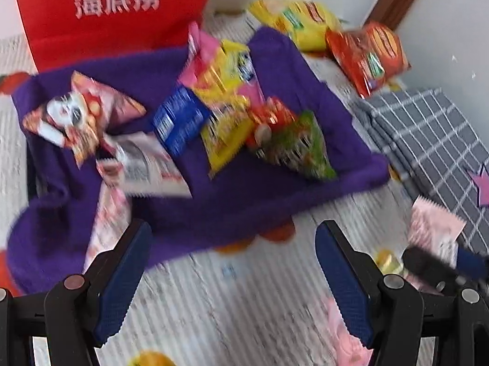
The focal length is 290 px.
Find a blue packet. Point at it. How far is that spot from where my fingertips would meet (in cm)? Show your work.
Where the fingertips would meet: pixel (234, 225), depth ≈ 13.1 cm
Blue packet: pixel (180, 120), depth ≈ 25.8 cm
Forward = object depth - fingertip depth = 25.8 - 13.1 = 12.7 cm
Right of the fingertips ≈ -4.9 cm
Down from the fingertips ≈ -6.2 cm
Straight-line distance = √(forward² + right² + down²) = √(12.7² + (-4.9)² + (-6.2)²) = 15.0 cm
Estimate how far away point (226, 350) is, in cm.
18.6
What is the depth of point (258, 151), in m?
0.28
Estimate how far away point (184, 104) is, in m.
0.26
